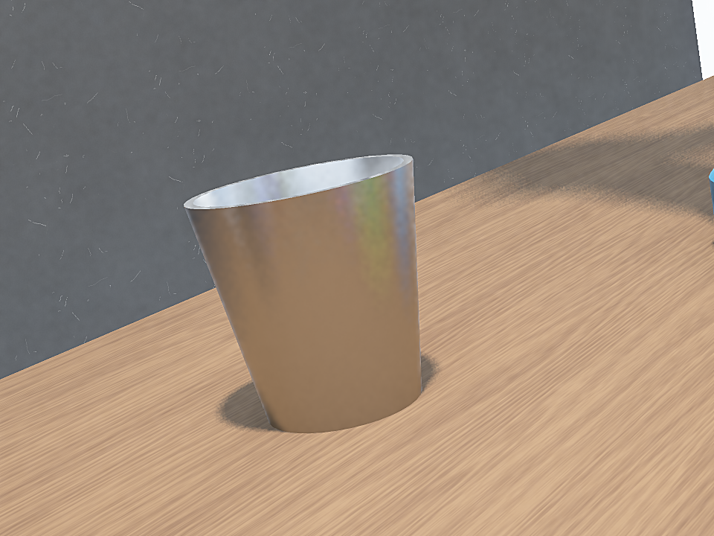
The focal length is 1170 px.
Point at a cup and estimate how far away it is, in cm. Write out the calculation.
Pixel: (320, 287)
Edges: (228, 317), (417, 279)
Span in the image = √((417 − 228)² + (317 − 279)²) = 193 px
Actual span ≈ 6.1 cm
Distance from the camera = focal length × actual span / span in the image = 1170 × 6.1 / 193 = 37.0 cm
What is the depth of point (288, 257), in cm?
34.3
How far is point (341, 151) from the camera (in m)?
0.855
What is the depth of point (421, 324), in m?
0.464
